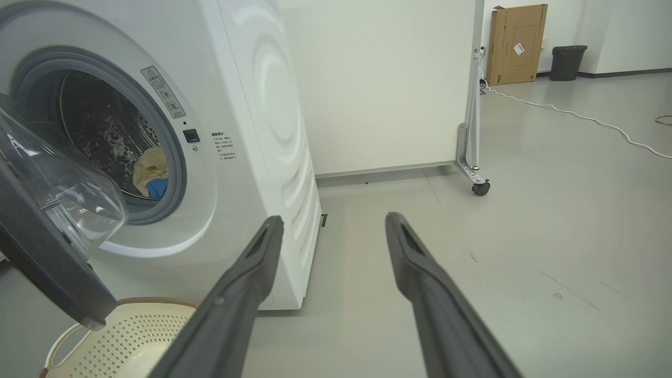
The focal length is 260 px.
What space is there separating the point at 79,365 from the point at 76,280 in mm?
407

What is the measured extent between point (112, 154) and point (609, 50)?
3967 mm

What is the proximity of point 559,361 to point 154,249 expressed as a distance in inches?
33.05

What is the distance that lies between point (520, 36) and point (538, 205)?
2.537 m

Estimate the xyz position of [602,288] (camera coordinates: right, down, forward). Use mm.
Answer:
(621, 227, 569)

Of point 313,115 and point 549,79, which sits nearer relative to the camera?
point 313,115

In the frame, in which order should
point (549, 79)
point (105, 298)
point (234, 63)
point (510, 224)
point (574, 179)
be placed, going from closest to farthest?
point (105, 298)
point (234, 63)
point (510, 224)
point (574, 179)
point (549, 79)

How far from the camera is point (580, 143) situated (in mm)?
1243

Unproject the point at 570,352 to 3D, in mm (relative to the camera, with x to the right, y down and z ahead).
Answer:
(449, 307, 469)

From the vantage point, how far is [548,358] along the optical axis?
46.7 centimetres

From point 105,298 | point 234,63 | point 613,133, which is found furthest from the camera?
point 613,133

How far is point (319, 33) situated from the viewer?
2.898 feet

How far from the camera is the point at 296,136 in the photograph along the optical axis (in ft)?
2.211

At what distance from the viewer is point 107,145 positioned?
60.8cm

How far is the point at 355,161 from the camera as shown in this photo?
43.86 inches

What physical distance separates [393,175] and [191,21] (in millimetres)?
1014

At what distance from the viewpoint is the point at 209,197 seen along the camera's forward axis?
476 millimetres

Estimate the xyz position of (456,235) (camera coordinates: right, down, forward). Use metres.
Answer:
(0.378, 0.141, 0.801)

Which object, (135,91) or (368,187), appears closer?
(135,91)

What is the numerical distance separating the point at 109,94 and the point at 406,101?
0.907 m

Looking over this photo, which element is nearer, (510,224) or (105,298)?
(105,298)

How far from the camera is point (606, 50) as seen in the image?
2421mm

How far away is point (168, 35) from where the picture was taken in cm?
33.2
